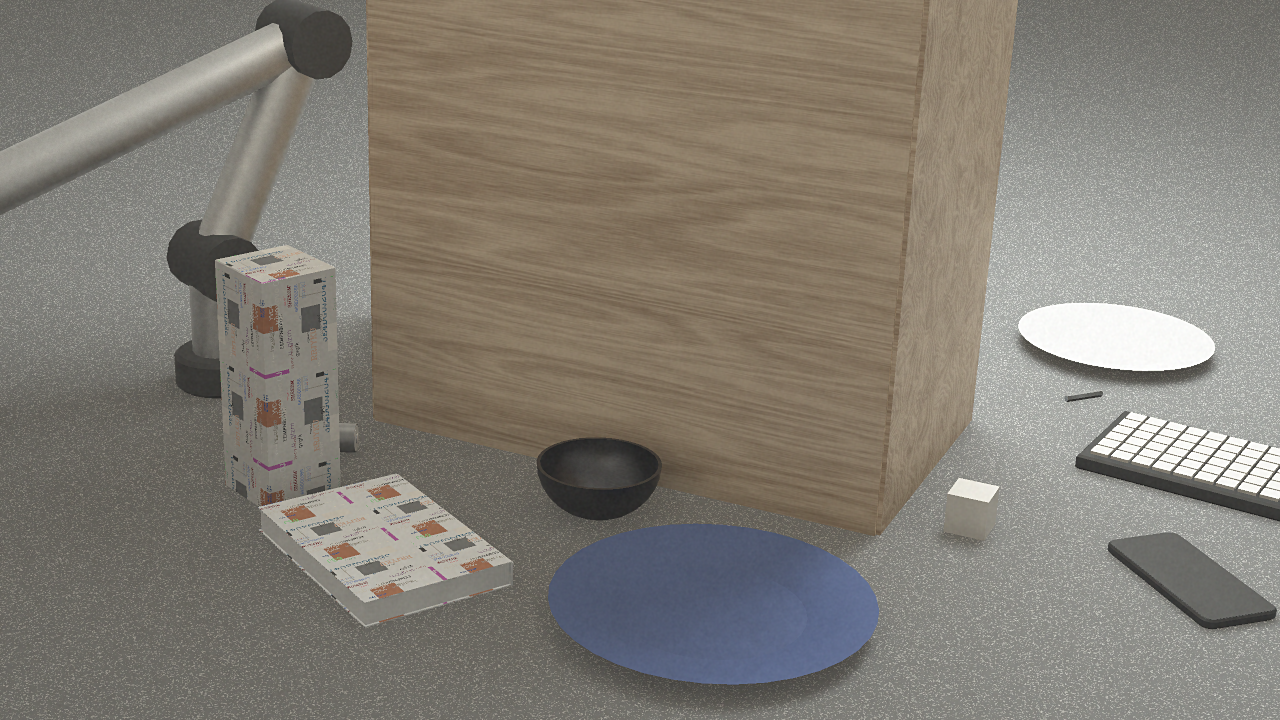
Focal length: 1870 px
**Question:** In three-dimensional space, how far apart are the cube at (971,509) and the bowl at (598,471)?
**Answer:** Around 1.0ft.

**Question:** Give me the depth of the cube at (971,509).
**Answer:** Around 5.1ft.

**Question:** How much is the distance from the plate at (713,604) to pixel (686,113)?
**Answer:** Around 1.3ft.

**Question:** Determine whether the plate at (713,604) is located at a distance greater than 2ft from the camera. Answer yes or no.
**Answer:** Yes.

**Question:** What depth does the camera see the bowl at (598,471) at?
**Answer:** Around 5.3ft.

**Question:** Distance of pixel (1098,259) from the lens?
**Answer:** Around 7.5ft.

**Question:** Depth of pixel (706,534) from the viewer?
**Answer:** Around 5.0ft.

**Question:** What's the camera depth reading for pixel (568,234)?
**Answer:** Around 5.2ft.

